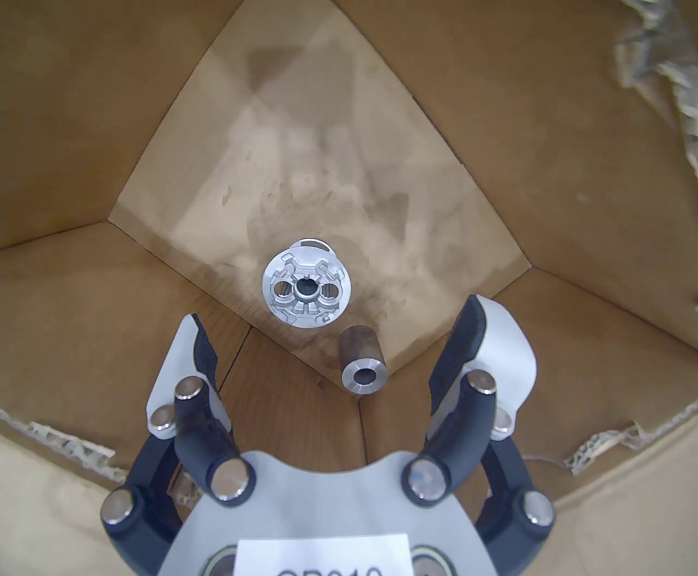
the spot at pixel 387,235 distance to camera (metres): 0.219
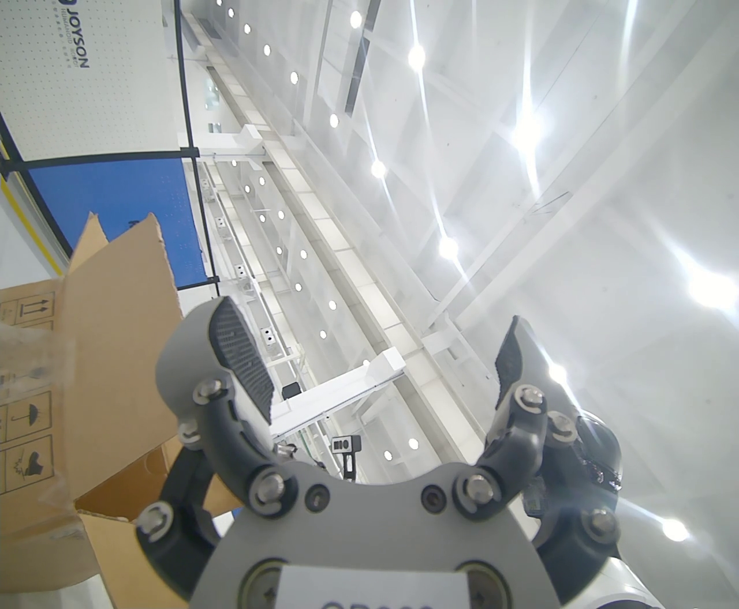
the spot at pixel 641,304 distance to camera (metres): 2.147
